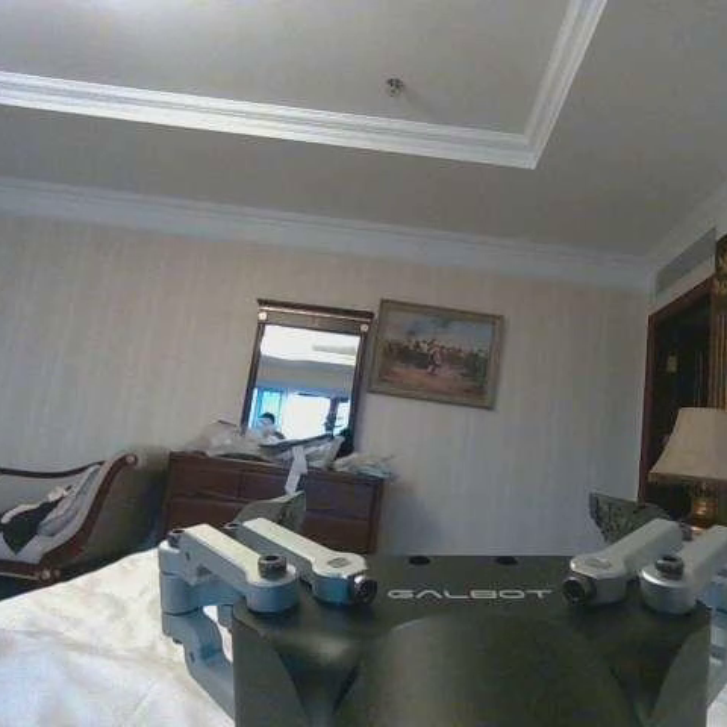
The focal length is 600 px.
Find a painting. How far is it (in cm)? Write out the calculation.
Pixel: (435, 355)
Edge pixels: (376, 345), (497, 362)
Span in pixels = sqrt((497 - 376)^2 + (362 - 345)^2) = 122 px
Physical span: about 79.0 cm
Distance from the camera = focal length * physical span / span in pixels = 600 * 79.0 / 122 = 388.5 cm
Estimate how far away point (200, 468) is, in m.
3.204
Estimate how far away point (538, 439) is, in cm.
375.8
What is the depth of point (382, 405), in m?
3.770
